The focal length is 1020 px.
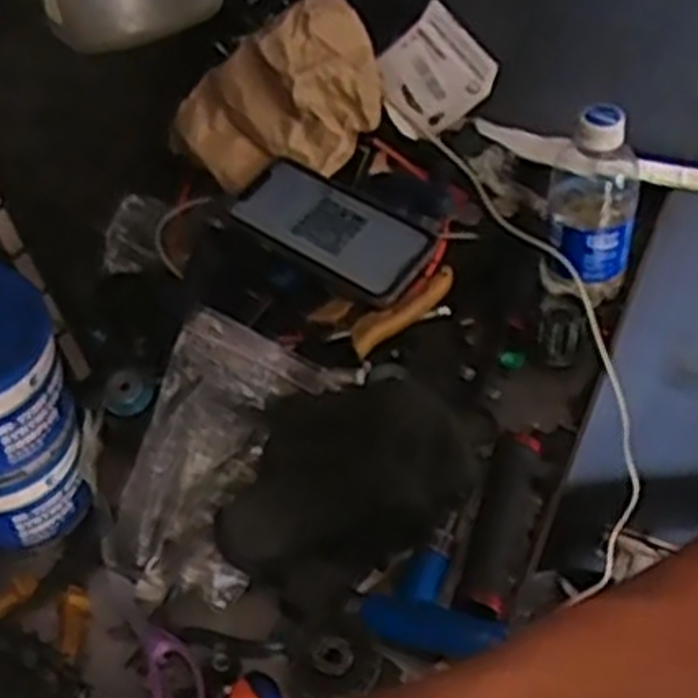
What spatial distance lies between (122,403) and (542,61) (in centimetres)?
46.2

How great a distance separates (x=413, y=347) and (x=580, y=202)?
0.187 m

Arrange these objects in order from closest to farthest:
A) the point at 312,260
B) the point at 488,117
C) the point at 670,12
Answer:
the point at 312,260 → the point at 670,12 → the point at 488,117

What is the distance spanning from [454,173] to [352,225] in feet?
0.397

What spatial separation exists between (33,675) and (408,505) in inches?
9.53

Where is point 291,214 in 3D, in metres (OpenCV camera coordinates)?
(-0.043, -0.100, 0.757)

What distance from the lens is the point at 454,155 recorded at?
2.731 ft

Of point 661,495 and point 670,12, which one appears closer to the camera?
point 670,12

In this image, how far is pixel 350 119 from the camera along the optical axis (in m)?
0.796

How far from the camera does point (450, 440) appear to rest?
25.28 inches

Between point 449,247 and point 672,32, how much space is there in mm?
258

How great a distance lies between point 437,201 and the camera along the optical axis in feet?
2.597

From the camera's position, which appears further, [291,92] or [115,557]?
[291,92]

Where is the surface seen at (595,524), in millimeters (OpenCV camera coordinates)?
(303, 217, 1280)

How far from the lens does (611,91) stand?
2.919ft

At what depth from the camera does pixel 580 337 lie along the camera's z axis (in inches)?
29.92

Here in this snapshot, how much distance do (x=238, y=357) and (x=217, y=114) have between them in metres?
0.238

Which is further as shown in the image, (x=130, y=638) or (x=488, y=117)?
(x=488, y=117)

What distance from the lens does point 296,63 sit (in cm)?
76.8

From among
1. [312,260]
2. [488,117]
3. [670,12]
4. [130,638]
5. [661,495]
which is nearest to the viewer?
[130,638]

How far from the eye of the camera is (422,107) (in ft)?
2.815

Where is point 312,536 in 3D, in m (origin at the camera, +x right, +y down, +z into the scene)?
(-0.023, 0.117, 0.637)

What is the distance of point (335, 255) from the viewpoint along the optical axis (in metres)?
0.734
